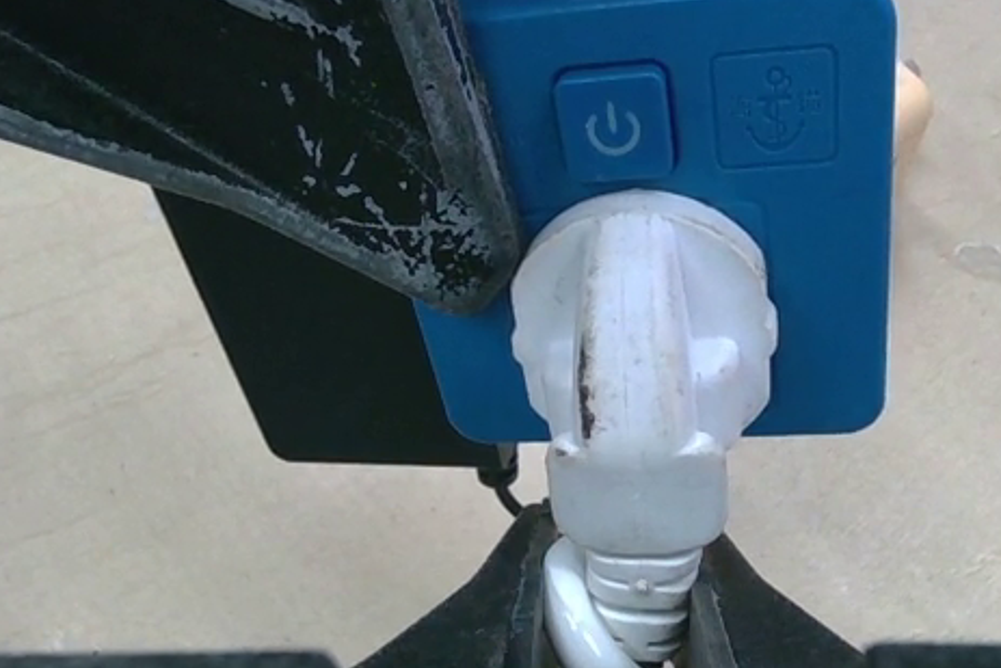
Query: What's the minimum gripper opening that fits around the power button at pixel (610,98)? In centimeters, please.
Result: 1.2
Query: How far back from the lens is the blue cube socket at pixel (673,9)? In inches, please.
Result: 3.7
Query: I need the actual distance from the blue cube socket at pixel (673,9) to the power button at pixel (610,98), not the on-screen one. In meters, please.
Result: 0.011
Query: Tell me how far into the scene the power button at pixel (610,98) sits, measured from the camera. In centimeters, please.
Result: 9.8
